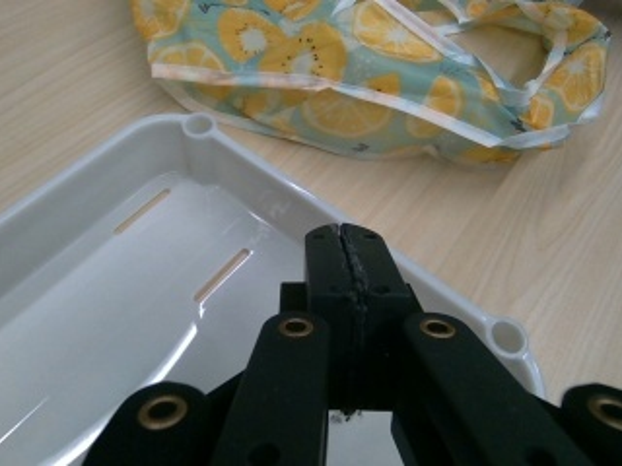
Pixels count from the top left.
Q: What distance separates the spot at x=519, y=338 from the camera? Measure in cm.
A: roughly 16.0 cm
Q: Could you work out the distance between the spot at x=138, y=210 and the tray at x=86, y=183? Measure in cm.
A: roughly 3.2 cm
Q: depth of the bag at x=358, y=78
Measure in cm.
A: roughly 21.7 cm
Q: Say the depth of the tray at x=86, y=183. Measure in cm.
A: roughly 18.7 cm
Q: The spot at x=138, y=210 is how far from the camera? Measure in cm.
A: roughly 21.4 cm
Q: Find the depth of the spot at x=189, y=167. Measure in cm.
A: roughly 22.1 cm
Q: As seen in the photo, which lies farther from the camera: the spot at x=245, y=222 or the spot at x=22, y=358?
A: the spot at x=245, y=222
Q: What is the distance between the camera and the spot at x=74, y=298? Measure in cm.
A: roughly 18.9 cm
